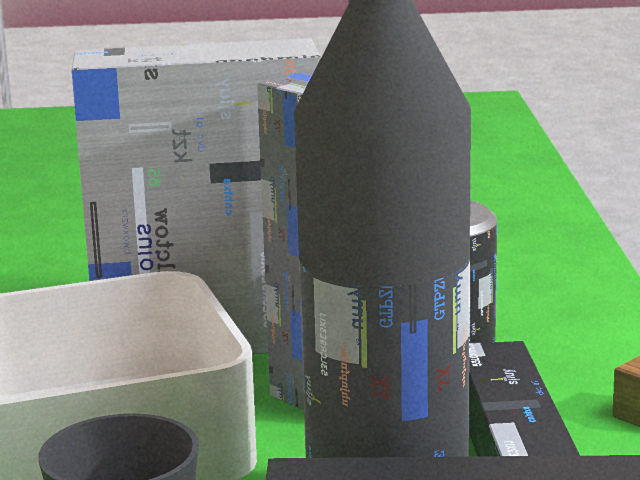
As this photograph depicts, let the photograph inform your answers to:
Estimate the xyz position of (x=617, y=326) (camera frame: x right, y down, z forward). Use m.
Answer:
(0.212, 0.062, 1.070)

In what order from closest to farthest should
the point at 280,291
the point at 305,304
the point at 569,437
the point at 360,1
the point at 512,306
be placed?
the point at 360,1 → the point at 305,304 → the point at 569,437 → the point at 280,291 → the point at 512,306

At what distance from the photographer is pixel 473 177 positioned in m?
1.407

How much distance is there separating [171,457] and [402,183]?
0.188m

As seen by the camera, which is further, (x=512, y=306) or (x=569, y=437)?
(x=512, y=306)

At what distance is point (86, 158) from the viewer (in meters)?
0.980

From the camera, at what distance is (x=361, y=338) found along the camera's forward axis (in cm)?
74.6

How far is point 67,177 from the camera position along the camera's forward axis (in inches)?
56.76

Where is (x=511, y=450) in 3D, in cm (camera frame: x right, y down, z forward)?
(10.4, 11.4, 81.5)

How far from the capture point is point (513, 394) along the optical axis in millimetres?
880

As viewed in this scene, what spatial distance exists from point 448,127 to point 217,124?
11.54 inches

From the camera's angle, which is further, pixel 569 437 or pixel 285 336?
pixel 285 336

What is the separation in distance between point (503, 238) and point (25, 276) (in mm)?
391

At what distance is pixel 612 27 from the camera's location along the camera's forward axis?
492.5 cm

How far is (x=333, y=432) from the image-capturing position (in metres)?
0.773

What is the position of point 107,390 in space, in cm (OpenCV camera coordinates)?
(-11.7, 8.3, 82.9)

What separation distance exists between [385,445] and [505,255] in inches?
18.52

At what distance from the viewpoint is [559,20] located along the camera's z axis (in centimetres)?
505.1

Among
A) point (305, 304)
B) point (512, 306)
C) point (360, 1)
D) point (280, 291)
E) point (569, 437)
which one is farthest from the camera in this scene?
point (512, 306)

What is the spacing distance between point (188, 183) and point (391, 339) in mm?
291

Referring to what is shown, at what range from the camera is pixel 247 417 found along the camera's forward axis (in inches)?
34.28

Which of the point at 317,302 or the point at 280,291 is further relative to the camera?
the point at 280,291

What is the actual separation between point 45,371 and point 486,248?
29.8 centimetres
